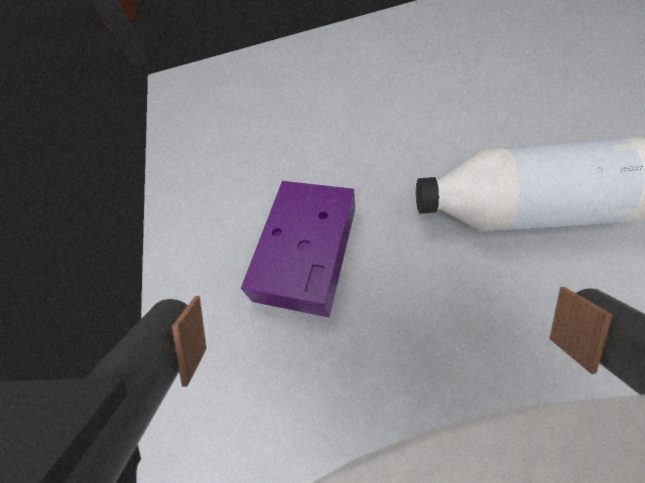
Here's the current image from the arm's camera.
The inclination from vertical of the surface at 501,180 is 64°.
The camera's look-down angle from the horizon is 59°.
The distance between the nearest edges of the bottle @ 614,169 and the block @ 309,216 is 0.054 m.
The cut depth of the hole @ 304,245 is 0.004 m.
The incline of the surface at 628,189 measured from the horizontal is 48°.
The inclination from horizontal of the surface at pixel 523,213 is 73°.
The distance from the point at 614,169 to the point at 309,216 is 0.225 m.
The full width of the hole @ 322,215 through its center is 0.008 m.
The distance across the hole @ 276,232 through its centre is 0.009 m.
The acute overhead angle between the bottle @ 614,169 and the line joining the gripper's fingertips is 2°.
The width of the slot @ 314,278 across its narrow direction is 0.010 m.
